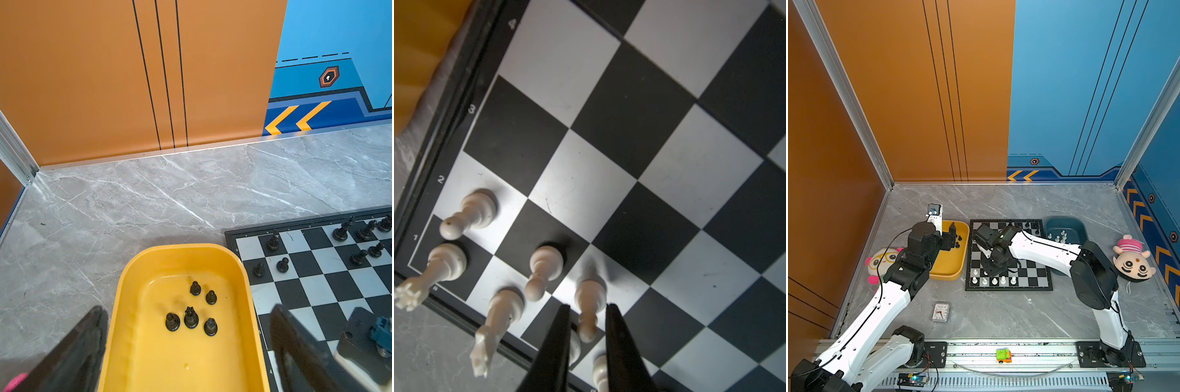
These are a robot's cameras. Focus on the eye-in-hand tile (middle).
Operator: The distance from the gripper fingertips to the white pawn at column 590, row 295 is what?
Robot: It measures 9 millimeters.
